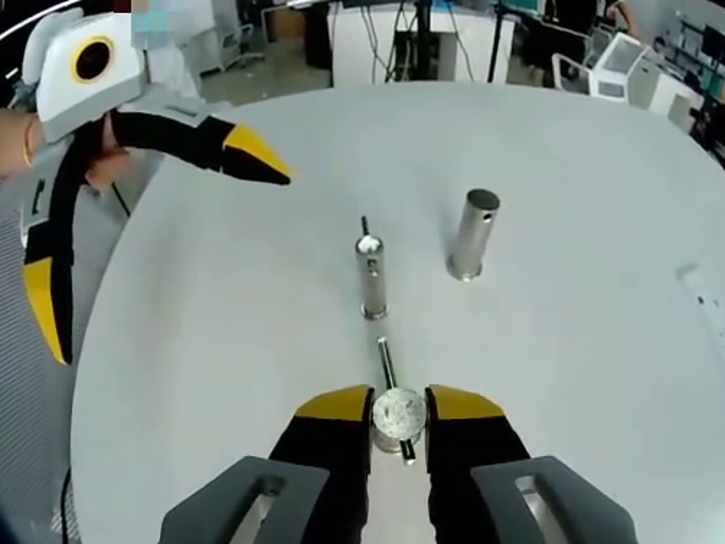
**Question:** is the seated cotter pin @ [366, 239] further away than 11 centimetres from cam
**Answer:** yes

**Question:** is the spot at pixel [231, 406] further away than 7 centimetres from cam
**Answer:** yes

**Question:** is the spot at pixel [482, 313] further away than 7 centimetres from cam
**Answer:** yes

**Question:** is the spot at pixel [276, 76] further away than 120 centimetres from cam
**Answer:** yes

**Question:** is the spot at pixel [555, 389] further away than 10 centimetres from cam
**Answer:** yes

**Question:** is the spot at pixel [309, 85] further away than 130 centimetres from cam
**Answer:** yes

